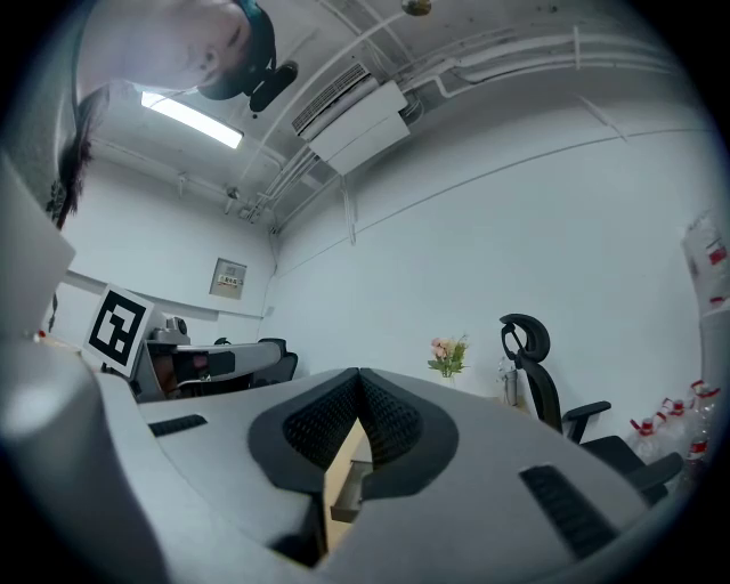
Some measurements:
For point column 374, row 248 versus point column 217, row 204, closer to the camera is point column 374, row 248.
A string stretched from point column 300, row 191 to point column 499, row 180 would measure 2.5 meters.
The direct distance between point column 374, row 248 and point column 477, row 204 works out to 0.9 meters.
As for point column 300, row 191 and point column 477, row 204, the farther away is point column 300, row 191.
The distance from the camera to point column 257, row 258 is 2.6 meters.
